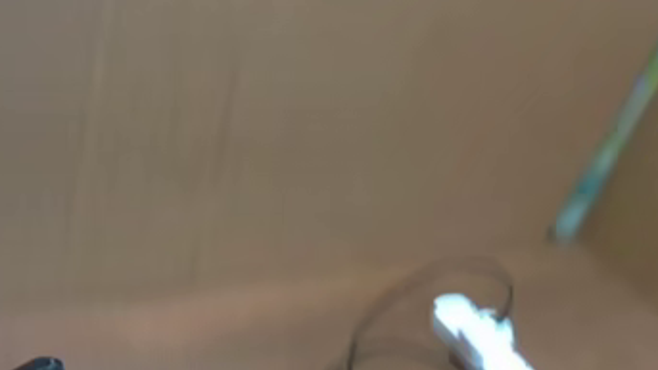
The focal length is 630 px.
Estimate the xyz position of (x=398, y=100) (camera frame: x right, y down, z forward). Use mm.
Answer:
(87, -105, 767)

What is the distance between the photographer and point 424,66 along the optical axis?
2.480 feet

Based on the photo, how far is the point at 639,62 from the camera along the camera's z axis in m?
0.96

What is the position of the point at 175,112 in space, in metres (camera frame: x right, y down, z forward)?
(-0.152, -0.073, 0.636)

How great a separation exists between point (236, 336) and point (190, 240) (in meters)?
0.12

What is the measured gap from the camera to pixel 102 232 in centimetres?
67.3

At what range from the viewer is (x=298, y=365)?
27.98 inches

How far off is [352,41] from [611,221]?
0.68 meters

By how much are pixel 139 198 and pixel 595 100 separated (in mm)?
703

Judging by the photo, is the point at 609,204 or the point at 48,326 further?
the point at 609,204

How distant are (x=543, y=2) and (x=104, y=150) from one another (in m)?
0.56

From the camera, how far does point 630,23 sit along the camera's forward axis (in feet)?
2.95

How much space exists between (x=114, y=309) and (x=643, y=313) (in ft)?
2.67

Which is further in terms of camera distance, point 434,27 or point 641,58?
point 641,58

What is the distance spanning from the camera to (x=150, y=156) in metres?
0.65

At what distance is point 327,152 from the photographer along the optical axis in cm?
75.8

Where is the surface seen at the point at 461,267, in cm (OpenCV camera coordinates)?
(20.9, 12.9, 96.9)

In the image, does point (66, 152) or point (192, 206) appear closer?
point (66, 152)

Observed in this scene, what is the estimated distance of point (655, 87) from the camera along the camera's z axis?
1.02 meters

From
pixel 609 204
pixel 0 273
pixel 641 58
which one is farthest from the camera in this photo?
pixel 609 204

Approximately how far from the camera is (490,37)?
782 mm

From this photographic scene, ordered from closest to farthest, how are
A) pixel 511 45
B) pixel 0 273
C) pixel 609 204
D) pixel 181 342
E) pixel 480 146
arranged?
pixel 0 273 < pixel 181 342 < pixel 511 45 < pixel 480 146 < pixel 609 204

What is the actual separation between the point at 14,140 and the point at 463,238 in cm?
65.8
